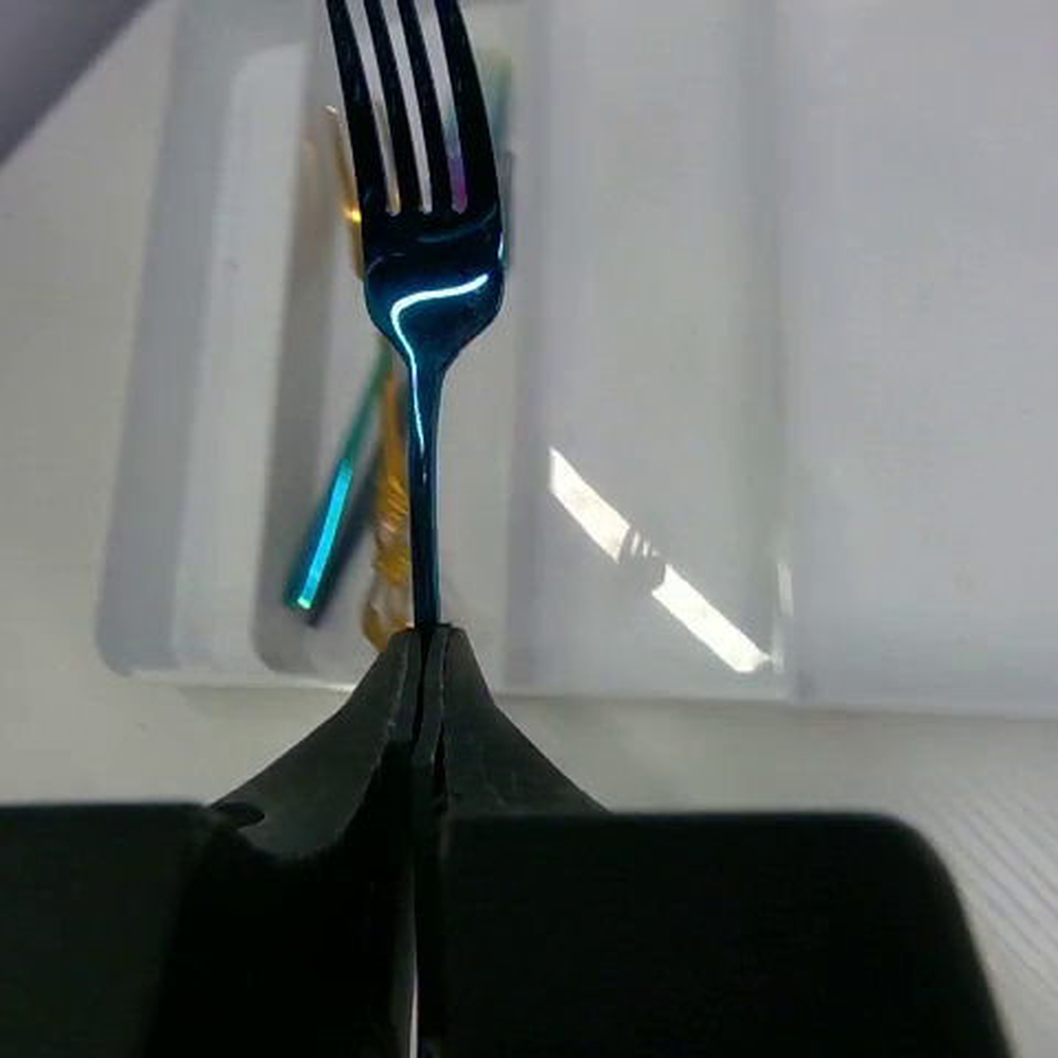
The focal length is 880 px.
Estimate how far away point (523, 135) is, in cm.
32.0
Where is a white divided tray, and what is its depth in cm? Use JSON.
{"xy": [803, 430], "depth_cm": 26.9}
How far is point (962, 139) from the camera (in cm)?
27.1
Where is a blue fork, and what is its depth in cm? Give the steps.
Pixel: (430, 258)
Edges: (372, 321), (499, 304)
Size in pixels = sqrt((499 - 372)^2 + (321 - 304)^2) = 128 px
Real size ≈ 1.9 cm
Distance from the camera = focal length * real size / size in pixels = 880 * 1.9 / 128 = 13.1 cm
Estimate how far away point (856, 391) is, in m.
0.266
